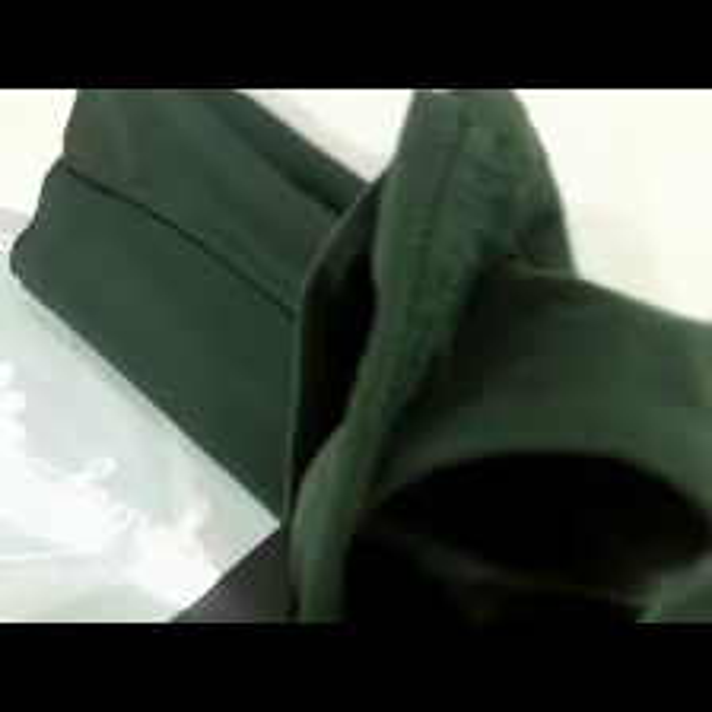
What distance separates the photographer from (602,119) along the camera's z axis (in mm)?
271

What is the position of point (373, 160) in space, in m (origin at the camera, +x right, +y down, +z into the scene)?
(0.028, -0.101, 0.312)

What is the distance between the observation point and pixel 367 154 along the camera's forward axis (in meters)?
0.313

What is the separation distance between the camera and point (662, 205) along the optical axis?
0.267 meters

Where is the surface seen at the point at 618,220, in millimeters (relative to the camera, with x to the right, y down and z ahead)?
(116, -66, 274)

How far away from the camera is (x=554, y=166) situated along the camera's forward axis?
0.919 feet

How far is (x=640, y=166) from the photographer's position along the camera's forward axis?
10.58 inches

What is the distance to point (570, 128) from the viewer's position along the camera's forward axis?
277mm

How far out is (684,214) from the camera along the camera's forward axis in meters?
0.264

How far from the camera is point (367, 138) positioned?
0.312 meters

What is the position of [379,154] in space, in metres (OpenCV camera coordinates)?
(0.030, -0.103, 0.310)

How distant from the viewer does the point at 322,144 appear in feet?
1.055
